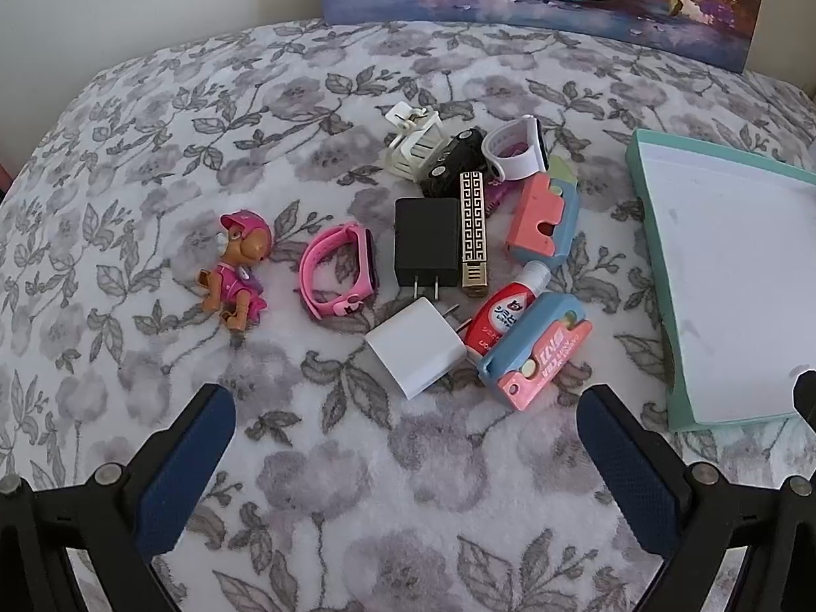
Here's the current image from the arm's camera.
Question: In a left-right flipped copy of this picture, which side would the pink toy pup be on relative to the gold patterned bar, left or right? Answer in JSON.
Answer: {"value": "right"}

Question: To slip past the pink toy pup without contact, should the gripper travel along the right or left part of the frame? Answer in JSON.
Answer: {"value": "right"}

